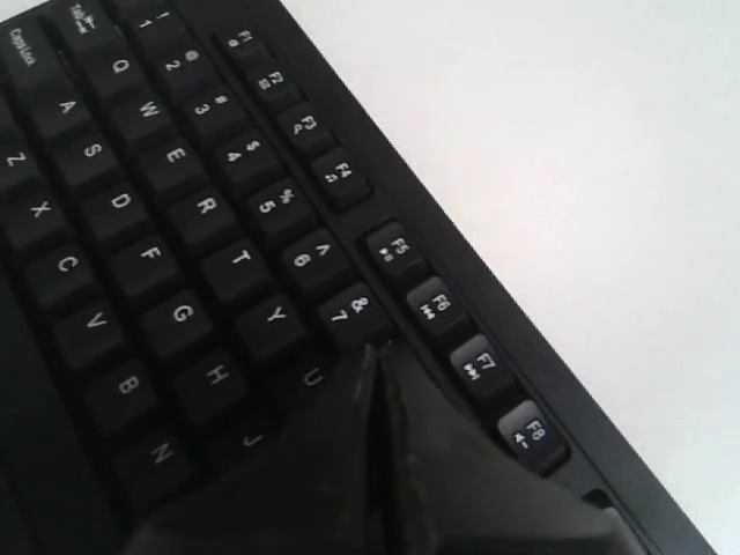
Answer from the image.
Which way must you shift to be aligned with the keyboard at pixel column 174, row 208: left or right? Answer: left
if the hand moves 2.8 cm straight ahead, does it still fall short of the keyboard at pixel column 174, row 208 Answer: yes
